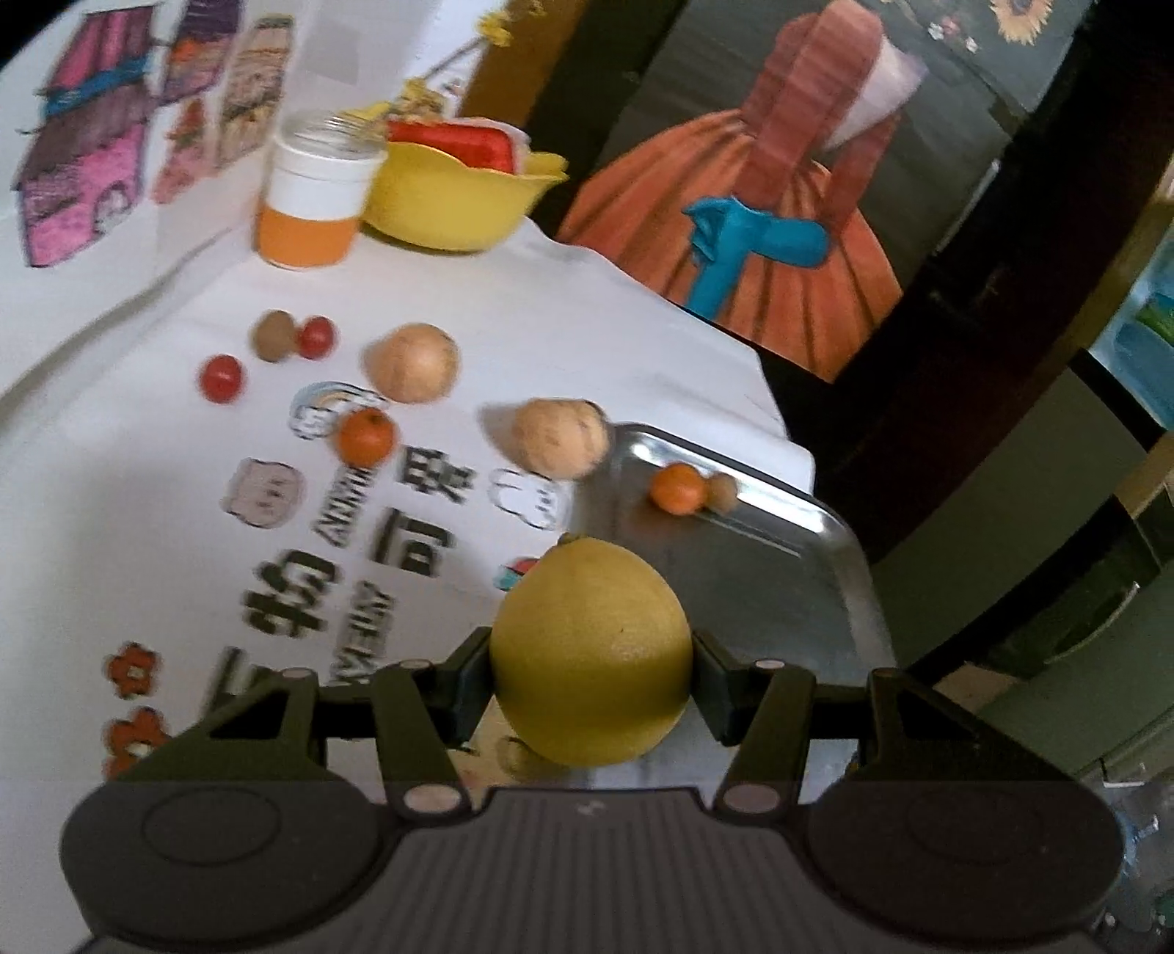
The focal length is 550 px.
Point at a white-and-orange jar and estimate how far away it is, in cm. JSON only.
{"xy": [328, 157], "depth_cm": 26.7}
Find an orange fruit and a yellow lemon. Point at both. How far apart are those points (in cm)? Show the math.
Orange fruit: at (679, 488), depth ≈ 31.0 cm
Yellow lemon: at (588, 643), depth ≈ 11.7 cm
Gap in the image plane ≈ 6.6 cm
Depth gap = 31.0 - 11.7 = 19.3 cm
Straight-line distance = sqrt(gap in the image plane^2 + depth gap^2) = sqrt(6.6^2 + 19.3^2) = 20.4 cm
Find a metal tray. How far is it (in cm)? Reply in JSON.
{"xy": [776, 577], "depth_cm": 32.5}
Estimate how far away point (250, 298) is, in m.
0.28
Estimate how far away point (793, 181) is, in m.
0.71
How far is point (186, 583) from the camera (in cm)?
16.2
